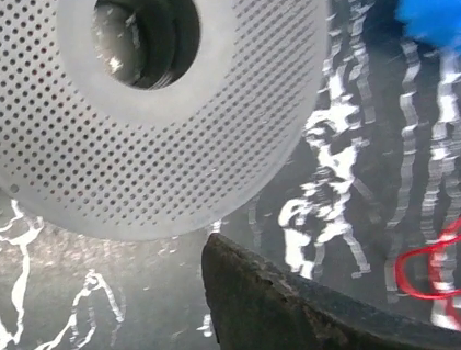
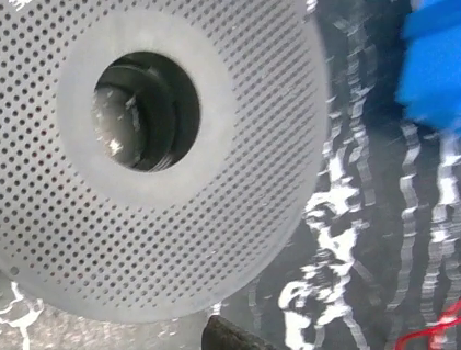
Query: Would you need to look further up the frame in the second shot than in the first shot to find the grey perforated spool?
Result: no
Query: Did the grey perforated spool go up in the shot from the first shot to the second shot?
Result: no
